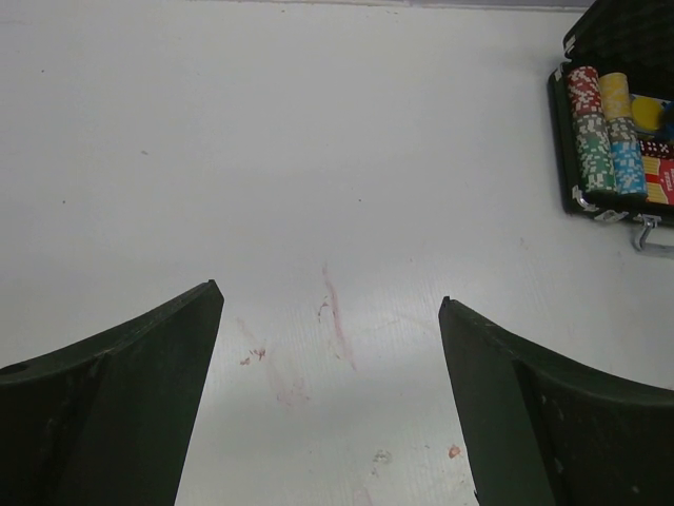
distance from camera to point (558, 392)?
2.8 inches

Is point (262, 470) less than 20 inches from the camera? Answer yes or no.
yes

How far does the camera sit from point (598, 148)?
19.2 inches

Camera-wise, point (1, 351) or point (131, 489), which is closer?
point (131, 489)

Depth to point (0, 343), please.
13.7 inches

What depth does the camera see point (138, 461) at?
3.6 inches

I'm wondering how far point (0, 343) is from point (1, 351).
0.3 inches

